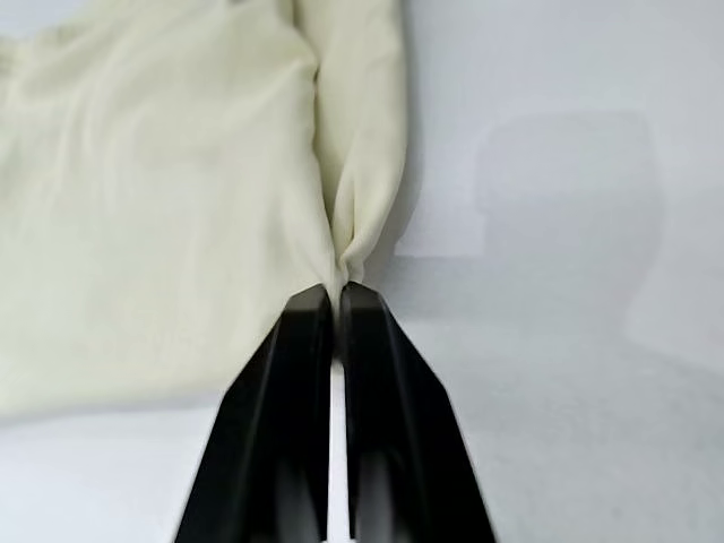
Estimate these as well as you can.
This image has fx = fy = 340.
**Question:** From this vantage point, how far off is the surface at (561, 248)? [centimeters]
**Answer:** Looks like 10.6 centimeters.

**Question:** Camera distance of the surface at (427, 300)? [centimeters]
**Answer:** Around 11.4 centimeters.

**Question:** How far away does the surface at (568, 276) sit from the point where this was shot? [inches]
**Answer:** Its depth is about 4.1 inches.

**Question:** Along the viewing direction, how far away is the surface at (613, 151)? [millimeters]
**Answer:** About 107 millimeters from the camera.

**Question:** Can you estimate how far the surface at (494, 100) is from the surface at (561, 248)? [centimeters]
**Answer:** It comes to 5.7 centimeters.

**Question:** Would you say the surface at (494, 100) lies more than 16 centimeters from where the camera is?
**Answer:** No.

